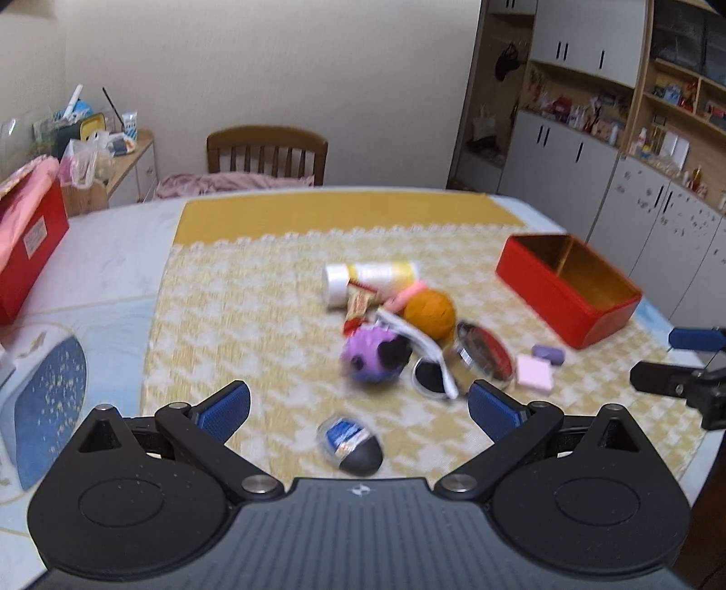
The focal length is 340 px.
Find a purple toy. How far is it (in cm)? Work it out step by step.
Location: (376, 353)
Endpoints: (345, 343), (404, 365)
Span in the image = sqrt((404 - 345)^2 + (365 - 343)^2) = 63 px
Actual span ≈ 5.3 cm
Distance = focal length * actual span / span in the image = 340 * 5.3 / 63 = 28.6 cm
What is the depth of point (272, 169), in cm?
116.1
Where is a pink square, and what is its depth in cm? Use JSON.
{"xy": [533, 371], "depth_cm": 32.0}
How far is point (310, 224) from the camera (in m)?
0.533
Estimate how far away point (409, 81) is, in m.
1.180
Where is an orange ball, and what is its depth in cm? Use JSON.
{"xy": [429, 310], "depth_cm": 32.6}
